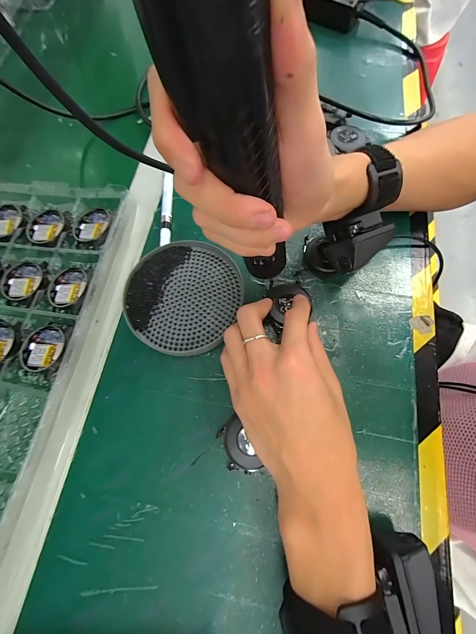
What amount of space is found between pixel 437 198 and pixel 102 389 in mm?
368

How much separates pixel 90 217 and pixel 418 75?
0.476 meters

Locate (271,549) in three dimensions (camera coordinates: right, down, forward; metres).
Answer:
(0.025, 0.174, 0.203)

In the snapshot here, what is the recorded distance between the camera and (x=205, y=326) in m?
0.259

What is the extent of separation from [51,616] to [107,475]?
0.301ft

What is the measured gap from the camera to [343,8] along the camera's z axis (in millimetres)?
395

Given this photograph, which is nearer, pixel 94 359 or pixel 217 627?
pixel 217 627

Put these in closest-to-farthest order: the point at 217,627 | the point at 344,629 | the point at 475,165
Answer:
1. the point at 344,629
2. the point at 217,627
3. the point at 475,165

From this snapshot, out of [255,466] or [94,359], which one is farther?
[94,359]

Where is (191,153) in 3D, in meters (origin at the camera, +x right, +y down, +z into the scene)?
(-0.020, -0.071, 0.118)

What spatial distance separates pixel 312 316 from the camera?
0.867ft

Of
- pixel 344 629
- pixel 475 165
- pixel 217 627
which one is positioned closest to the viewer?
pixel 344 629

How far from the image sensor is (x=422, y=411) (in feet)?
0.761

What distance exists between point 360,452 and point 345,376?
61mm

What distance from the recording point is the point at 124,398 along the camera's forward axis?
0.247m

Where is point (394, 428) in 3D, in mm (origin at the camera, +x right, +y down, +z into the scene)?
(131, 93, 228)

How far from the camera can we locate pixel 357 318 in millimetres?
261

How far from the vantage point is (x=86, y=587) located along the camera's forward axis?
0.201 meters

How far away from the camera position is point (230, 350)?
0.210 metres

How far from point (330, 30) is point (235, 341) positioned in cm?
52.5

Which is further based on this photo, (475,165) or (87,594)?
(475,165)

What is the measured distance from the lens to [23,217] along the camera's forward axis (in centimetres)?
32.2

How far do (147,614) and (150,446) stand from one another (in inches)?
4.30
